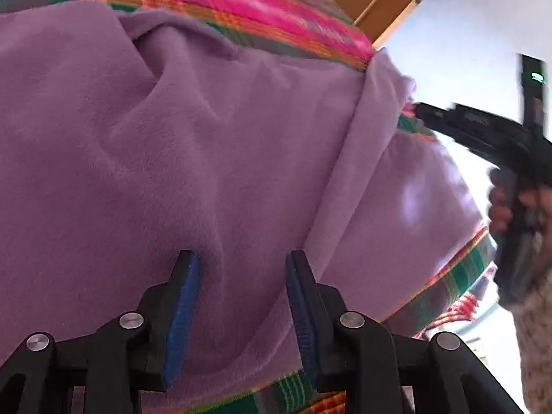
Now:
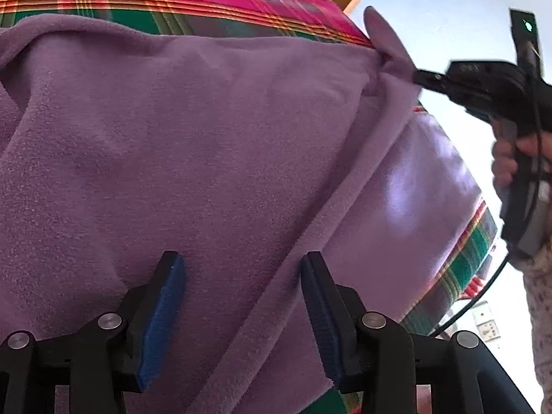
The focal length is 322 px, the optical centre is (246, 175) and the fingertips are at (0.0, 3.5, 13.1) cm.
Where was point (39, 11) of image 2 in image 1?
[128, 5]
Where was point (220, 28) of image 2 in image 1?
[275, 47]
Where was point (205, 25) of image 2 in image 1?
[263, 42]
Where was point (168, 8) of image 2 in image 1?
[233, 23]
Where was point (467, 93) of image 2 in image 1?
[470, 137]
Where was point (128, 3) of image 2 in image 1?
[201, 14]
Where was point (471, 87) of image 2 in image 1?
[476, 135]
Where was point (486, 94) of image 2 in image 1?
[489, 144]
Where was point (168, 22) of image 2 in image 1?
[234, 35]
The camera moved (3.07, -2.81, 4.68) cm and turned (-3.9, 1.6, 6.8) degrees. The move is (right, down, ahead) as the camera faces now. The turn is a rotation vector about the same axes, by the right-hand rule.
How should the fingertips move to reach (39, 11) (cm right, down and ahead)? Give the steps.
Match in image 1: (128, 5)
Lens distortion: too large to triangulate
Estimated depth ≈ 19.3 cm
Right of the camera ≈ -16.6 cm
Down from the camera ≈ -13.2 cm
Offset = (right, down, depth) − fingertips = (-16.6, -13.2, 19.3) − (0.0, 3.5, 13.1) = (-16.6, -16.7, 6.2) cm
Is that point where the fingertips would close? no
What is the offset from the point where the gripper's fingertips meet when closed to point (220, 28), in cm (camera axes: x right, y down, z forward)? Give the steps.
Match in image 1: (275, 47)
Lens distortion: too large to triangulate
Estimated depth ≈ 27.8 cm
Right of the camera ≈ -2.4 cm
Down from the camera ≈ -13.8 cm
Offset = (right, down, depth) − fingertips = (-2.4, -13.8, 27.8) − (0.0, 3.5, 13.1) = (-2.4, -17.3, 14.7) cm
Is that point where the fingertips would close? no
